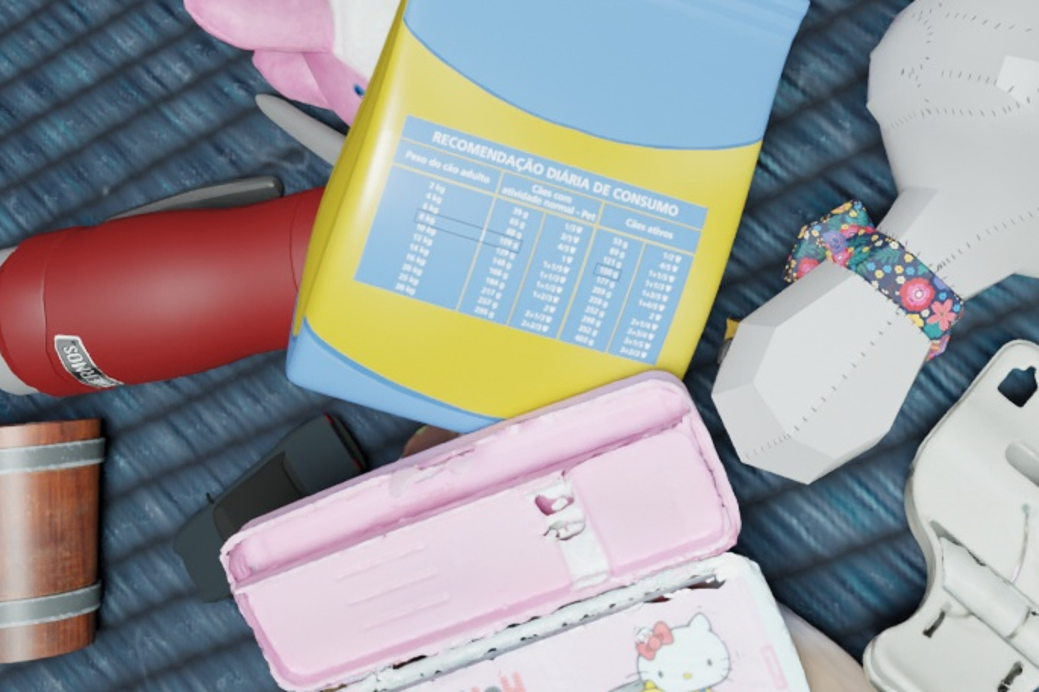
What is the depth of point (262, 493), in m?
0.66
